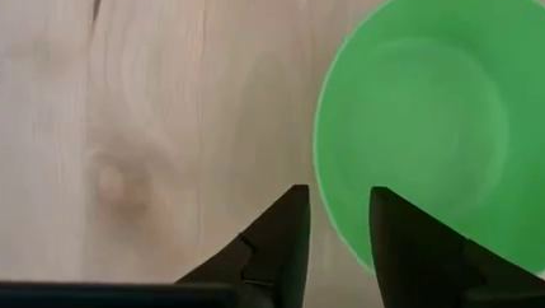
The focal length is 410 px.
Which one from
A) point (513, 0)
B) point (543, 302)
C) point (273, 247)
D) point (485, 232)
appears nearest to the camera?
point (543, 302)

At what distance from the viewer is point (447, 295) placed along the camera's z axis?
61 mm

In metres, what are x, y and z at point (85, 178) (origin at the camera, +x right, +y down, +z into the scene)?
(-0.076, 0.010, 0.174)

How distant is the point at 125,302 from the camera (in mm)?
37

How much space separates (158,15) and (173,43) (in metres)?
0.01

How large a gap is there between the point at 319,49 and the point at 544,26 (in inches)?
3.71

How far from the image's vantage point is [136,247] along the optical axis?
179 millimetres

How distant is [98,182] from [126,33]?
0.06m

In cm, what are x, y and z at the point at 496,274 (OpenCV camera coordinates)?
(3.4, 1.8, 6.1)

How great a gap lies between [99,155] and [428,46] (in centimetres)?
15.2

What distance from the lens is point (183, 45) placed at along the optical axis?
0.574ft

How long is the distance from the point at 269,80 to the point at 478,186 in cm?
11.1

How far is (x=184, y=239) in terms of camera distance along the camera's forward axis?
0.18 meters

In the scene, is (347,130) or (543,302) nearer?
(543,302)

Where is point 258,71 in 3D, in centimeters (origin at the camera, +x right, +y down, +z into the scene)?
(-0.6, -3.6, 18.0)

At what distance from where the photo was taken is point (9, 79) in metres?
0.17

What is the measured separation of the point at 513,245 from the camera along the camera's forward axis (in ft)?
0.54

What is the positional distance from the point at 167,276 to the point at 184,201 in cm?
3.3

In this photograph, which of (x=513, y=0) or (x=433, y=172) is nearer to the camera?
(x=513, y=0)

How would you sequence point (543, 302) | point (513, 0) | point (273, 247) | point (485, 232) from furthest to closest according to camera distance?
point (485, 232)
point (513, 0)
point (273, 247)
point (543, 302)

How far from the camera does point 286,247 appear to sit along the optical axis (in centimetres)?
7.1

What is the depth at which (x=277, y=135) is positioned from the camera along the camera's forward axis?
18.3 cm
